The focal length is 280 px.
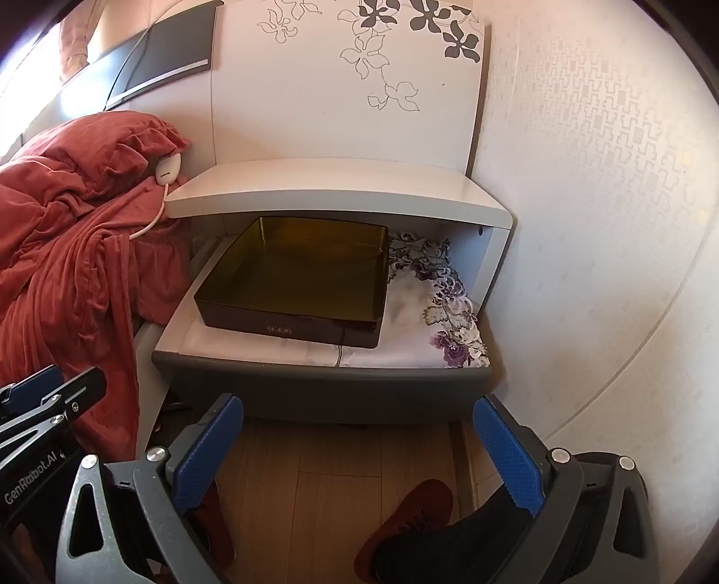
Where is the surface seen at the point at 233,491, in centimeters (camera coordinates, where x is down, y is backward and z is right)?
(36.4, -42.5, -24.4)

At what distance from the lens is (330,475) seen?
0.481 m

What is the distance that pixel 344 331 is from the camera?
0.361 m

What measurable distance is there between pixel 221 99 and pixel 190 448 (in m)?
0.633

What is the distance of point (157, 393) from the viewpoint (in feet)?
1.285

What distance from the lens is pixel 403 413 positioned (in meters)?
0.413

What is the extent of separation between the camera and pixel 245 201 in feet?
1.117

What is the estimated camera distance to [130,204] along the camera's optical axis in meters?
0.325

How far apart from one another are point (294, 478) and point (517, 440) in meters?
0.522

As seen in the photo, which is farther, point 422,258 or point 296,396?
point 422,258

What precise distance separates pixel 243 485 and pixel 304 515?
136mm

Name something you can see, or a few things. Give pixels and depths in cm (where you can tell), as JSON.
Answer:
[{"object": "papered wall", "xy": [607, 225]}, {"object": "box", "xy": [297, 279], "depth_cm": 49.9}]

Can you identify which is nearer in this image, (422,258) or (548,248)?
(548,248)

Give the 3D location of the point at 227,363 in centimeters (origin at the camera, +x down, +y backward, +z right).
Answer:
(7.5, -34.9, -17.9)

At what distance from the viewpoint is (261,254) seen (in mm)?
554

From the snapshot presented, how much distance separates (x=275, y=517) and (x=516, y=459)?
0.522 metres

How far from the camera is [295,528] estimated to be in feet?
1.274
